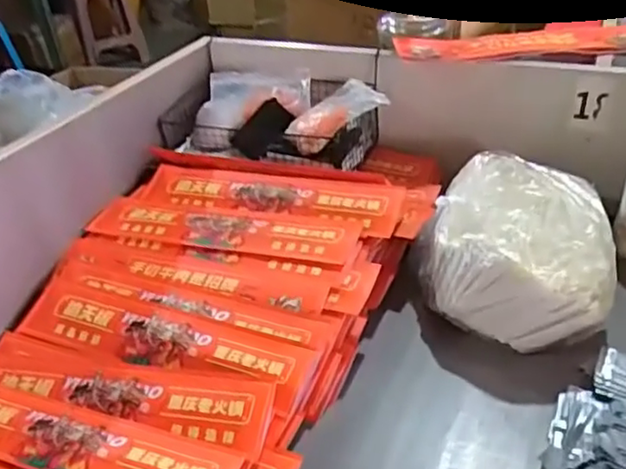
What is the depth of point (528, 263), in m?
0.669
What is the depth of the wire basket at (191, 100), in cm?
87.5
